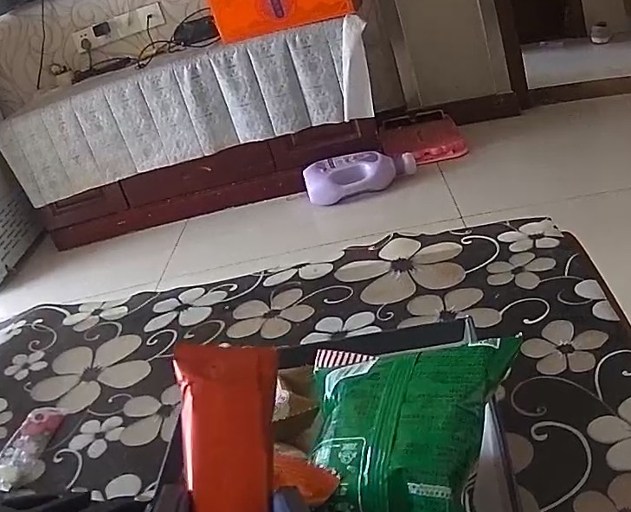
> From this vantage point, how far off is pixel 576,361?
I'd estimate 36.7 centimeters.
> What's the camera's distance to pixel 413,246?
Around 54.5 centimeters.
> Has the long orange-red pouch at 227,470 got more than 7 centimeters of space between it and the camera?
yes
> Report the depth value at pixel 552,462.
Around 30.3 centimeters.
